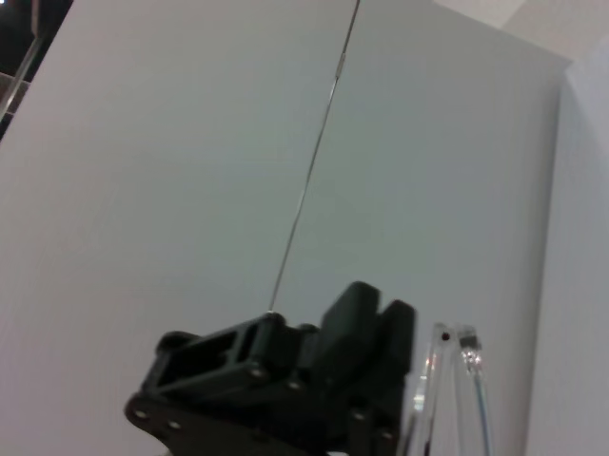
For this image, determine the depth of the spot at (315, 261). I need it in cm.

65.4 cm

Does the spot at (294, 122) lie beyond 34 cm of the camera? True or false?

true

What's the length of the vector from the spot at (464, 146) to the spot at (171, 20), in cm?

40.0 cm

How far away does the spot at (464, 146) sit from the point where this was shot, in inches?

30.0 in

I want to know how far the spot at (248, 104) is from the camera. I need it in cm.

68.9 cm

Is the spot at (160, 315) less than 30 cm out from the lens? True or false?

false

